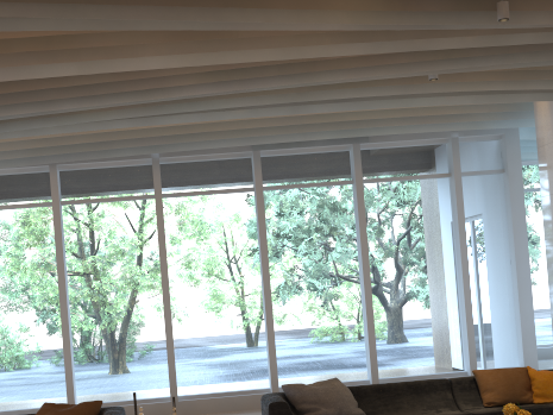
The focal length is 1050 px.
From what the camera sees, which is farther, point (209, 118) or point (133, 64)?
point (209, 118)

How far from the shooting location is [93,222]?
14368 mm

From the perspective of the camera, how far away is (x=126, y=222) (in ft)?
47.3

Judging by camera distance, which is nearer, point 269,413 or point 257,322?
point 269,413

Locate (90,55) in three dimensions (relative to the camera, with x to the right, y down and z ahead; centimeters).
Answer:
(-152, -124, 867)

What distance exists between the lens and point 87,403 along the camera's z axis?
9.91 meters

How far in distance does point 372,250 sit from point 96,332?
397 cm

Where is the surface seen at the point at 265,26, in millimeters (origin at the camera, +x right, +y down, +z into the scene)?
(-81, -1318, 7827)

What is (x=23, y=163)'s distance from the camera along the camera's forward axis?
14.0 m

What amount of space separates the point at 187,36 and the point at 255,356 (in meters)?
6.74

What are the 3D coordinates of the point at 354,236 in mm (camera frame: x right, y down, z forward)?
(1089, 401, 14704)

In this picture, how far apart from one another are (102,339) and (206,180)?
8.55 ft

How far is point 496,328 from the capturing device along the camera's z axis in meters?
14.8

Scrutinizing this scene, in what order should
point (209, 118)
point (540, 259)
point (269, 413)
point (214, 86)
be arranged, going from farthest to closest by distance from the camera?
point (540, 259) → point (209, 118) → point (214, 86) → point (269, 413)

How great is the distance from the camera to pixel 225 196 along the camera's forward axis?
1458 centimetres

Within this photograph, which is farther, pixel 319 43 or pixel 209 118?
pixel 209 118

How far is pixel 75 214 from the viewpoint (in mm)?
14349

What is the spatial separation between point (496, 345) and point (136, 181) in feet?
18.1

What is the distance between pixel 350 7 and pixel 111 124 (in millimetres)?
4523

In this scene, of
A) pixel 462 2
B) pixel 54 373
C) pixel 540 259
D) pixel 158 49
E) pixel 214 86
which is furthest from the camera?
pixel 540 259

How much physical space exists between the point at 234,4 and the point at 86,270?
24.8 feet

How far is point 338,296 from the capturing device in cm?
1461

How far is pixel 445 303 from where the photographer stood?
1474cm
